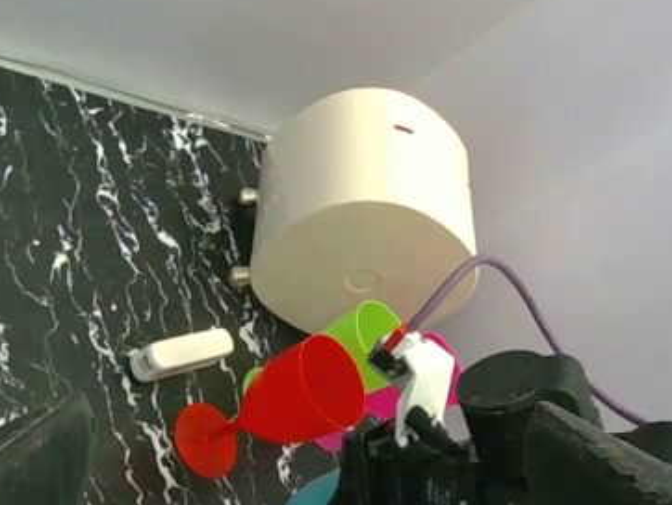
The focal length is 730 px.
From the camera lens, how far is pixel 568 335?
872 millimetres

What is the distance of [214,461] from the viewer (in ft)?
2.213

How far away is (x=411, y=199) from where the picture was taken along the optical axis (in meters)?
0.700

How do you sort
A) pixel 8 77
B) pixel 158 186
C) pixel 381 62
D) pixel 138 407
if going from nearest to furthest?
1. pixel 138 407
2. pixel 8 77
3. pixel 158 186
4. pixel 381 62

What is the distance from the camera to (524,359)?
1.359ft

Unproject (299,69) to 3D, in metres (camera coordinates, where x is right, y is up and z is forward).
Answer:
(-0.047, 0.230, 0.945)

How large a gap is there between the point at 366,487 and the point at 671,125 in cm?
58.2

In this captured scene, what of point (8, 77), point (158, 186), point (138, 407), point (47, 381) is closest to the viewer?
point (47, 381)

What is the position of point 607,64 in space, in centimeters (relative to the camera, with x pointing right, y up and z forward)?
(32.0, 22.1, 88.7)

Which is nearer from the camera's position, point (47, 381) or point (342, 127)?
point (47, 381)

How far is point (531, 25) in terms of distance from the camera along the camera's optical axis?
3.145 ft

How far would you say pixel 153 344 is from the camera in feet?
2.120

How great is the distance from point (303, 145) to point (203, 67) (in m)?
0.188

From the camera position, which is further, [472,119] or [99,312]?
[472,119]

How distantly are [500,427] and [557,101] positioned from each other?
62.5 cm

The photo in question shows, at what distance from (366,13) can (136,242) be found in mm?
394

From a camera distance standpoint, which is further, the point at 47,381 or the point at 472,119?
the point at 472,119

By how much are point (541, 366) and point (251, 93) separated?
2.128ft

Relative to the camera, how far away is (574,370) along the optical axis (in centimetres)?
39.5

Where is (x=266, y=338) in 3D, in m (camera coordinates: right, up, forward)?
(-0.079, -0.098, 0.818)

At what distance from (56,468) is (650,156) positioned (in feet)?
2.733

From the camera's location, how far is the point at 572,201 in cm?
89.3

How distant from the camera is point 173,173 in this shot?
834 millimetres
